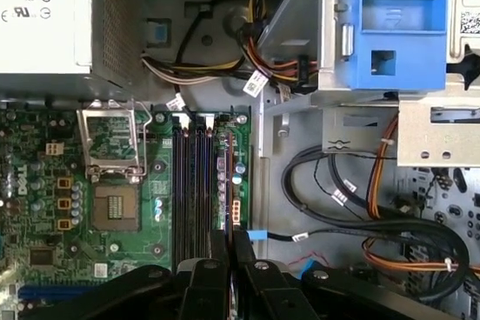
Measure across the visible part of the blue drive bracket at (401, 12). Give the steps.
Real size ≈ 4.4 cm
Edge pixels: (341, 12), (446, 12)
Size in pixels = 446 − 341 = 105 px
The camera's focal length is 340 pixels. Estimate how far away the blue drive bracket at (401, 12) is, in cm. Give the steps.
Depth = focal length × real size ÷ size in pixels = 340 × 4.4 ÷ 105 = 14.2 cm
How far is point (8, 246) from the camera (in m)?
0.31
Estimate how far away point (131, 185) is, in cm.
30.3
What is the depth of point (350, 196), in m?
0.28
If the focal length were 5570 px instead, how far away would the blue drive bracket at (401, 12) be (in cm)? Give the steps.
Depth = focal length × real size ÷ size in pixels = 5570 × 4.4 ÷ 105 = 233.4 cm
